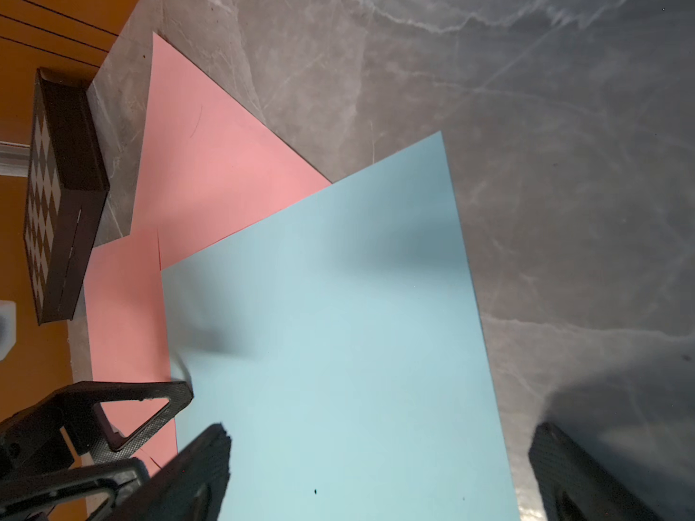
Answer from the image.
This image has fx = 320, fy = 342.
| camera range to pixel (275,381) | 0.189 m |
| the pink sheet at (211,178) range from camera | 0.226 m |
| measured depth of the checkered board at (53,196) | 0.395 m |
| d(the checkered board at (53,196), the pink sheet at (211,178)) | 0.290 m |
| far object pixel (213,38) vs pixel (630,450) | pixel (213,38) |
